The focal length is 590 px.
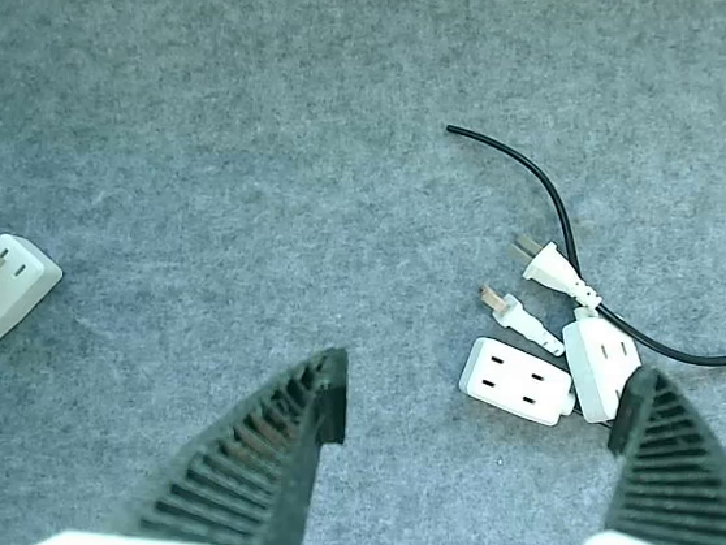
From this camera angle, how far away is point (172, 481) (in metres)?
0.090

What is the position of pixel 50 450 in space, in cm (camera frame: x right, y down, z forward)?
(-15.4, 8.8, 29.9)

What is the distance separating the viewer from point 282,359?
0.303 metres

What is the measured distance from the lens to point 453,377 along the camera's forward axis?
30.1 cm

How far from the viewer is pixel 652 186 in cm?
30.9

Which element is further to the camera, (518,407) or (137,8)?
(137,8)

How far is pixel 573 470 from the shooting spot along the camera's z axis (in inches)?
11.61

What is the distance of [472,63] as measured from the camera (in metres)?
0.320

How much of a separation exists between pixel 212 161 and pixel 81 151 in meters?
0.069

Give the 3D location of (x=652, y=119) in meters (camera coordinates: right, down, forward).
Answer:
(0.158, -0.084, 0.314)

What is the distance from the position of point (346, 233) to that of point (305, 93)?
8.1 cm

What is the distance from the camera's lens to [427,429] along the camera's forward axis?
299 mm

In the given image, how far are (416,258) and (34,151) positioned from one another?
0.210 metres

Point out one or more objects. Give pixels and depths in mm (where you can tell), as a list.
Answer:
- long black cable (556,198)
- empty outlet (517,381): 279 mm

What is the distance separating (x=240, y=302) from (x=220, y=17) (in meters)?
0.158

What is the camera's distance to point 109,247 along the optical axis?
311 mm
